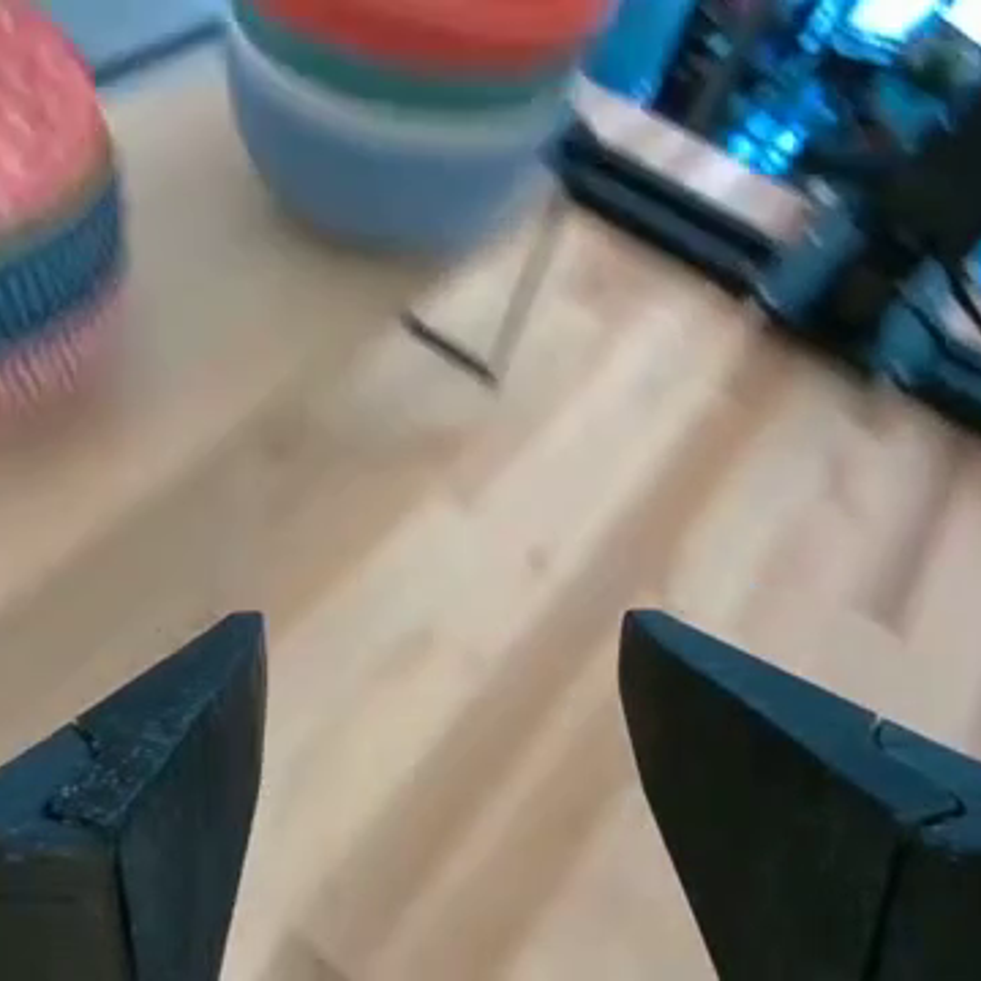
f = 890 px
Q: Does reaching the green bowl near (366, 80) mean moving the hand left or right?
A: Pretty sure it's left.
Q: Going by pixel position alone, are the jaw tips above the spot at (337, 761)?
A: Yes.
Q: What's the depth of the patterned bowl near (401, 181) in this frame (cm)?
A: 34.9 centimetres, roughly.
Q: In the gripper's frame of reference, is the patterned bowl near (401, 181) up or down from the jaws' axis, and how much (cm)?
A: Move 5.5 centimetres up.
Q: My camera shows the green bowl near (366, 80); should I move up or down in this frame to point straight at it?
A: Up, as the camera sees it.
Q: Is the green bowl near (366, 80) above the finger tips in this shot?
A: Yes.
